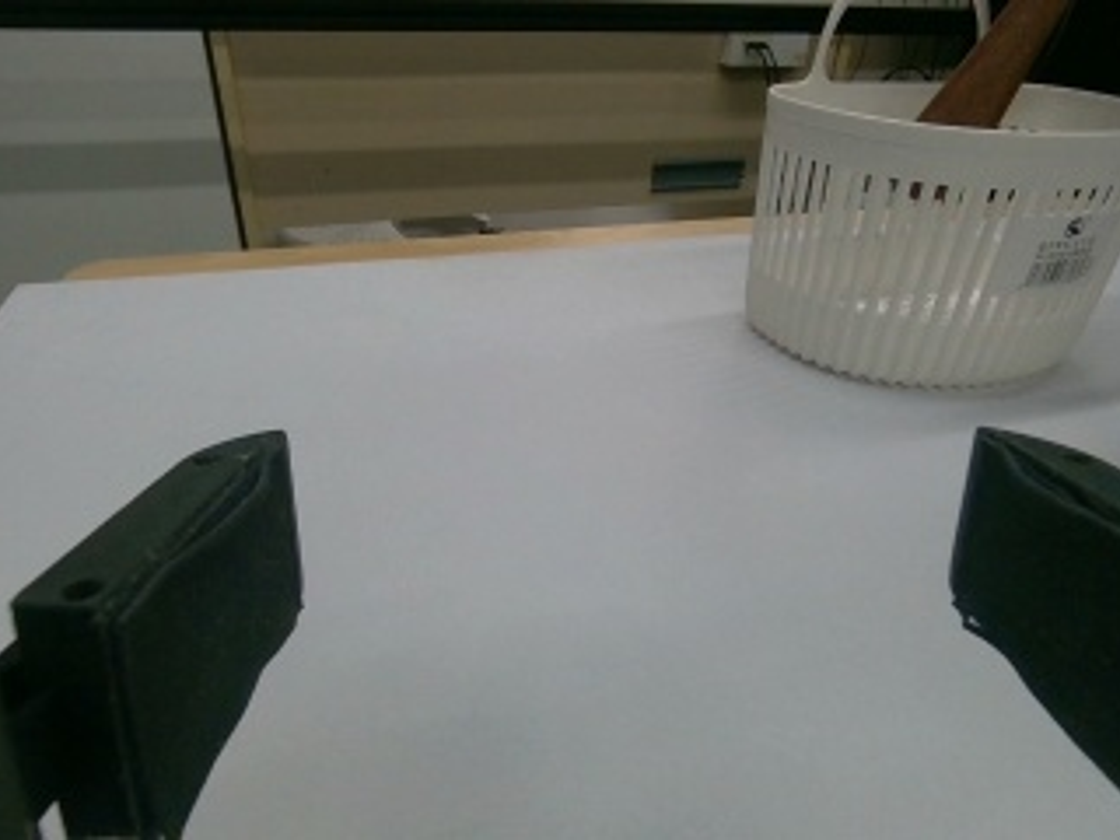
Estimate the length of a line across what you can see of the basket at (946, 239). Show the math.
True span ≈ 13.9 cm
Opposite edges: (765, 161), (1107, 276)
Span in pixels = √((1107 − 765)² + (276 − 161)²) = 361 px
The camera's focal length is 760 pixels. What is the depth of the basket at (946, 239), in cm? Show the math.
Depth = focal length × true span ÷ span in pixels = 760 × 13.9 ÷ 361 = 29.3 cm
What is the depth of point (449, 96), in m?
1.353
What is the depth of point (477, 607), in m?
0.199
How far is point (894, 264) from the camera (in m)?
0.283
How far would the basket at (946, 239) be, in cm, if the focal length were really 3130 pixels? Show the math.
Depth = focal length × true span ÷ span in pixels = 3130 × 13.9 ÷ 361 = 120.5 cm
